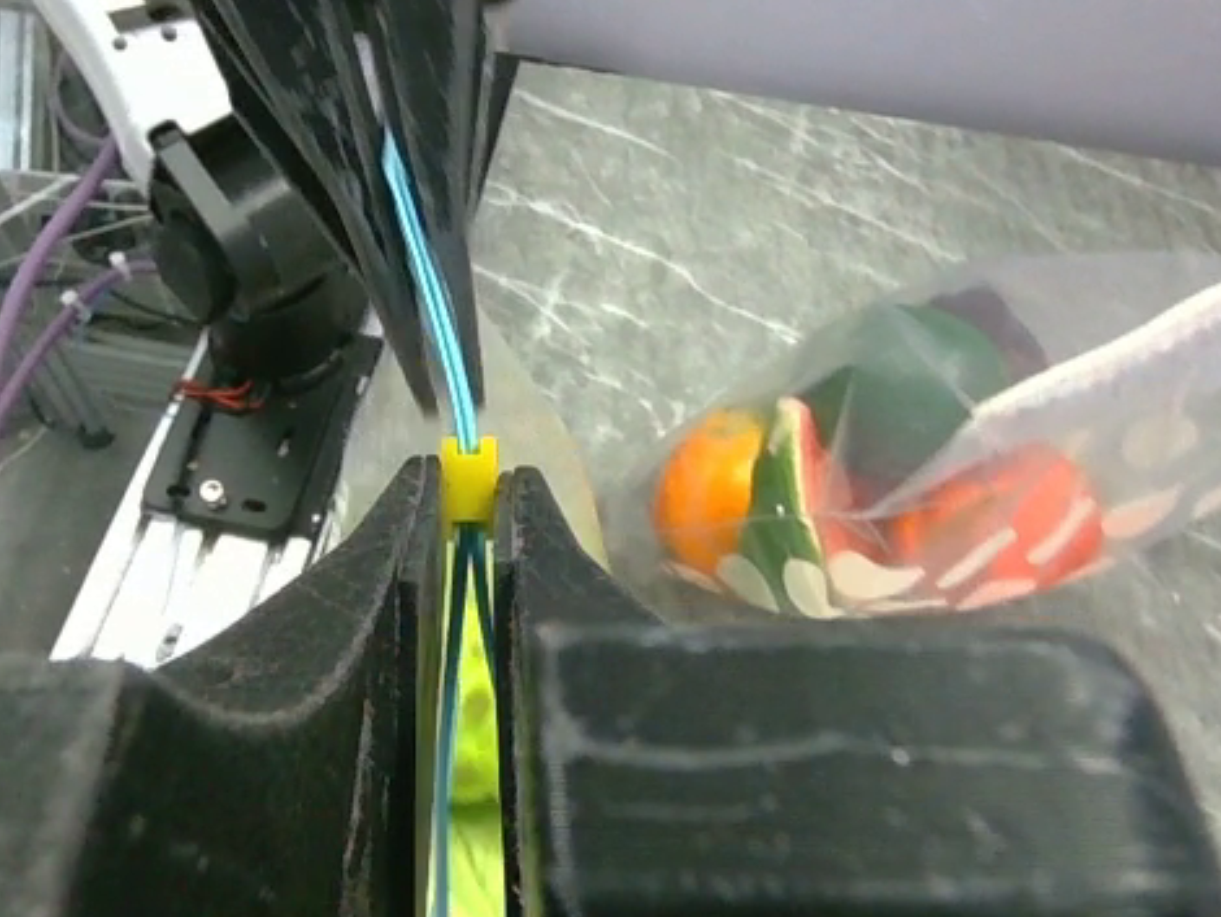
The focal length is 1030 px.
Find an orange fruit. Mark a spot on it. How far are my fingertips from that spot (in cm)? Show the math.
Where the fingertips would meet: pixel (497, 474), depth ≈ 14.9 cm
Orange fruit: pixel (702, 494), depth ≈ 39.2 cm
Ahead = object depth − fingertip depth = 39.2 − 14.9 = 24.3 cm
Right of the fingertips ≈ 7.4 cm
Down from the fingertips ≈ 3.5 cm
Total distance = √(ahead² + right² + down²) = √(24.3² + 7.4² + 3.5²) = 25.6 cm
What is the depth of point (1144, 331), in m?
0.26
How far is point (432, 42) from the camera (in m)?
0.14
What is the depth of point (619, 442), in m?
0.49
